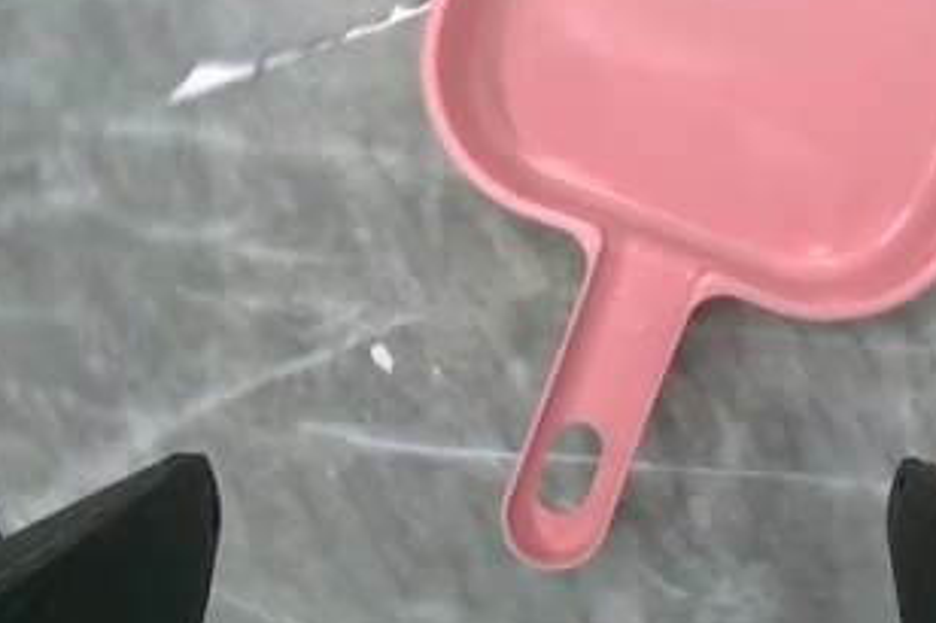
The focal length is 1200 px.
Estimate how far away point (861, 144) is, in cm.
30.4
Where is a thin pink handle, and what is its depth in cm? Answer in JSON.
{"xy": [636, 302], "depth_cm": 29.0}
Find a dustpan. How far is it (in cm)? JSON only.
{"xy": [752, 7], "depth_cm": 29.9}
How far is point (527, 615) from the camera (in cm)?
34.8
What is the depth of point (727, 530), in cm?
33.5
